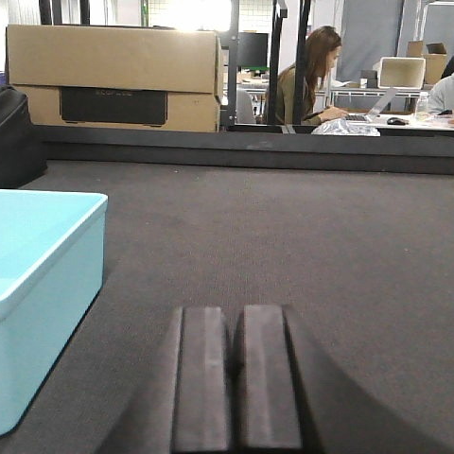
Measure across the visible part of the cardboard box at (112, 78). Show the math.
Physical span ≈ 22.1 cm
Edge pixels: (111, 126), (115, 27)
Span in the image = √((115 − 111)² + (126 − 27)²) = 99 px
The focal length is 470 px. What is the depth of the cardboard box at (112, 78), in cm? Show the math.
Distance from the camera = focal length × physical span / span in the image = 470 × 22.1 / 99 = 104.9 cm
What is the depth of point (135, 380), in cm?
36.6
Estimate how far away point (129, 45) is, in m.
1.074
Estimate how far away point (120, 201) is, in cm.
81.8
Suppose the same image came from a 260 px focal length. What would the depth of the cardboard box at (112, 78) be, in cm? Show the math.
Distance from the camera = focal length × physical span / span in the image = 260 × 22.1 / 99 = 58.0 cm
